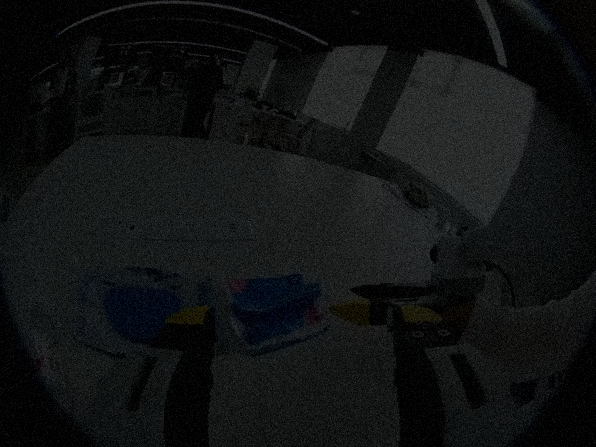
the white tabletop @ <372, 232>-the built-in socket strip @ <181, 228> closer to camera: the built-in socket strip
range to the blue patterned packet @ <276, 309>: 0.8 feet
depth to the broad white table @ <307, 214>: 1.7 feet
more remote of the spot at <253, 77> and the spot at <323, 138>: the spot at <253, 77>
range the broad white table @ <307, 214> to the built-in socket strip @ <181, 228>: 1.0 feet
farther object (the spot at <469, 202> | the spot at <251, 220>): the spot at <469, 202>
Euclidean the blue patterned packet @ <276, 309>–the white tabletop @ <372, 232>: 1.4 feet
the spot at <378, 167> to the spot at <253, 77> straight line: 15.0 feet
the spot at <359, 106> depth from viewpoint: 9.0 feet
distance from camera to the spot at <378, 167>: 6.7 feet
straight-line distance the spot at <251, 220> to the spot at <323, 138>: 3.5 feet
